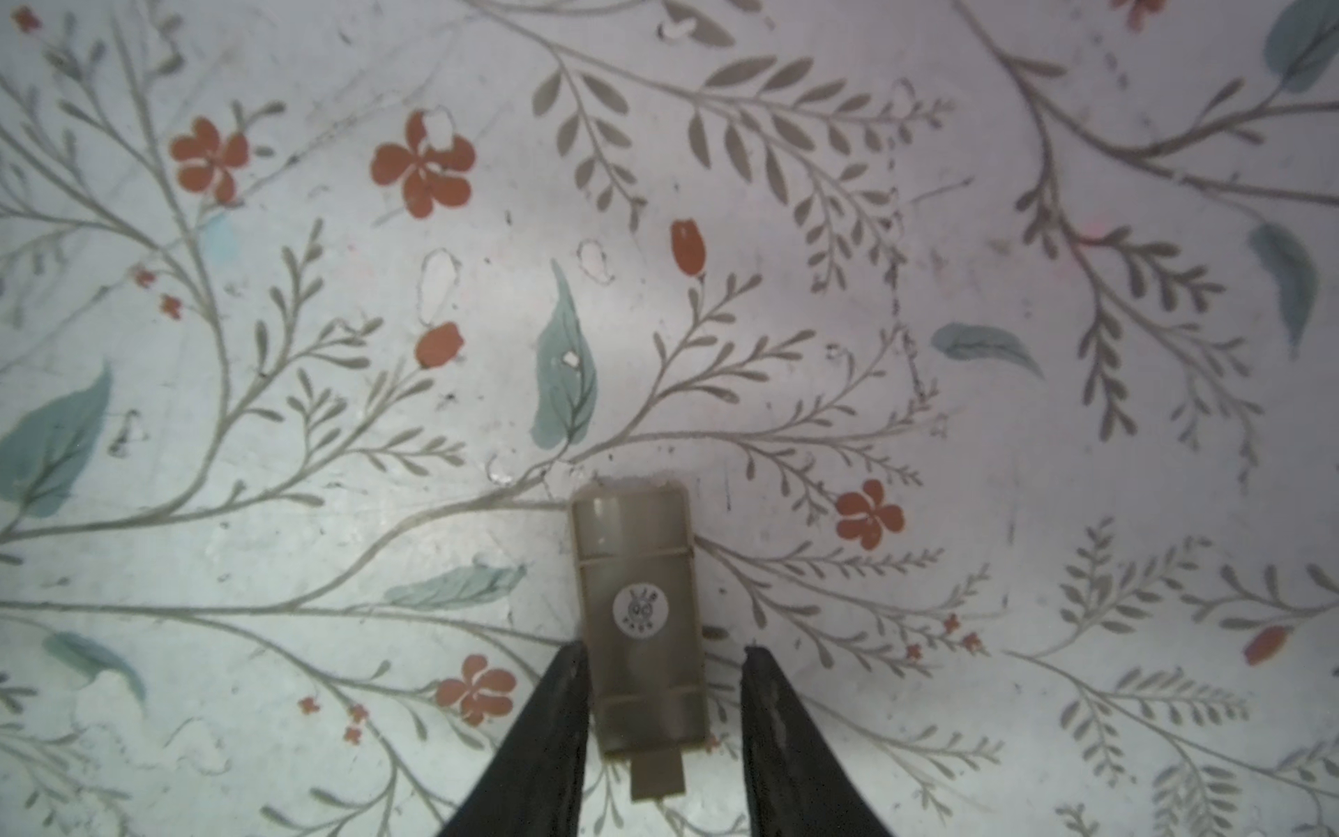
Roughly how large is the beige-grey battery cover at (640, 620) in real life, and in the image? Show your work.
Actual size ~ 6.2 cm
Endpoints: (627, 487), (659, 797)
Apparent size = sqrt((659 - 627)**2 + (797 - 487)**2) = 312 px
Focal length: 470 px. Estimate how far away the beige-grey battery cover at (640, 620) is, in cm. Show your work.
Depth = focal length * actual size / apparent size = 470 * 6.2 / 312 = 9.3 cm
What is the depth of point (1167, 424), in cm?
9.9
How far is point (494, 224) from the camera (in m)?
0.085
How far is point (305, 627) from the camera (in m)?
0.094
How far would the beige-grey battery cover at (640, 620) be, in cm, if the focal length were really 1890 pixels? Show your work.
Depth = focal length * actual size / apparent size = 1890 * 6.2 / 312 = 37.6 cm
